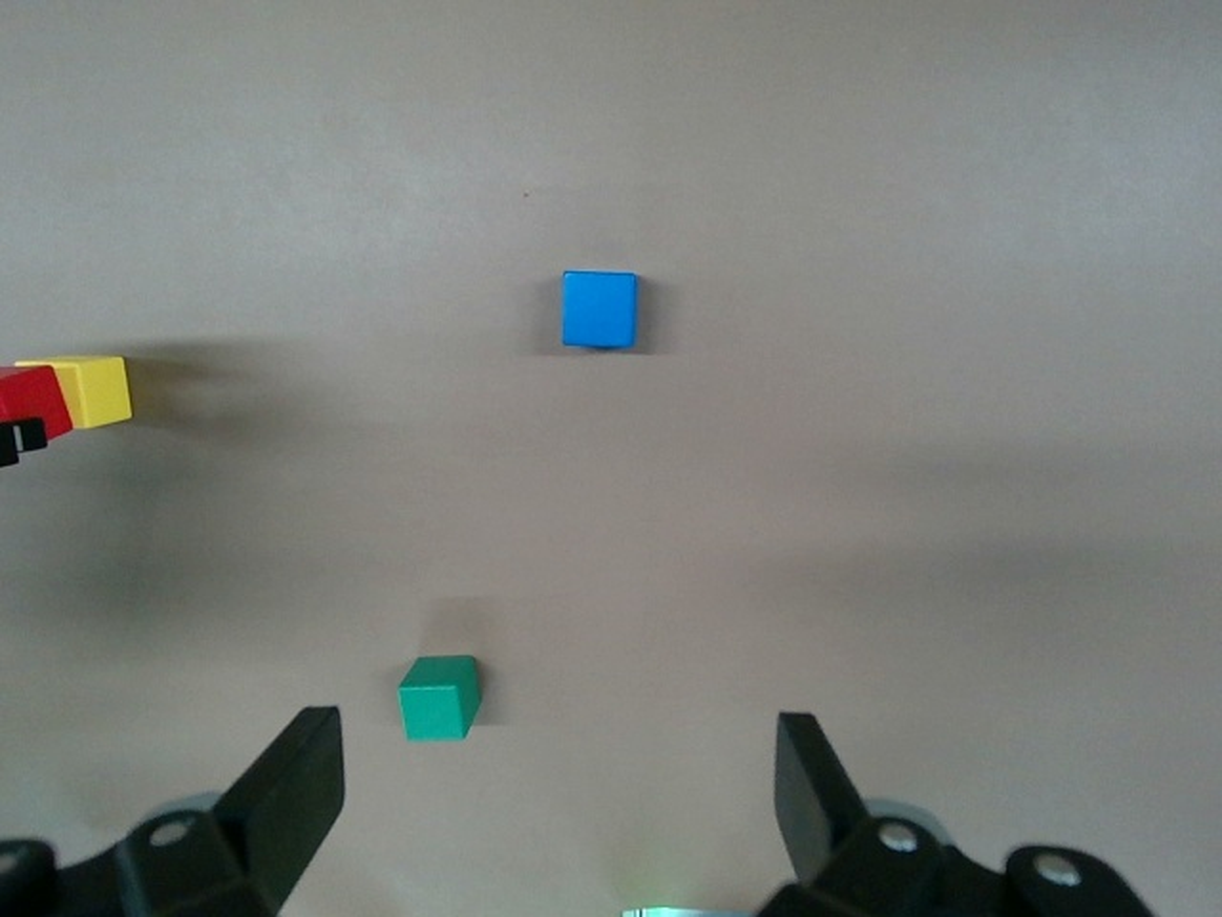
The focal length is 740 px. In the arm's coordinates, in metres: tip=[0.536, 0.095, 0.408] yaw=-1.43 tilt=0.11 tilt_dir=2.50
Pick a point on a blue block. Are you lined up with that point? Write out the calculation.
Blue block: at (600, 300)
Spot straight below the gripper: (638, 433)
Gap right in the image ~ -0.022 m
Gap up in the image ~ 0.099 m
Image right, in the arm's axes = (cos(yaw), sin(yaw)) = (cos(-1.43), sin(-1.43)) = (0.140, -0.990)
Image up, in the arm's axes = (-sin(yaw), cos(yaw)) = (0.990, 0.140)
Move = gap right * image right + gap up * image up = -0.022 * (0.140, -0.990) + 0.099 * (0.990, 0.140) = (0.095, 0.036) m
New position = tip + move = (0.536, 0.095) + (0.095, 0.036) = (0.631, 0.131) m
Length of the move = sqrt(0.095**2 + 0.036**2) = 0.102 m
Lined up (within 0.02 m)? 0.102 >= 0.02, so no
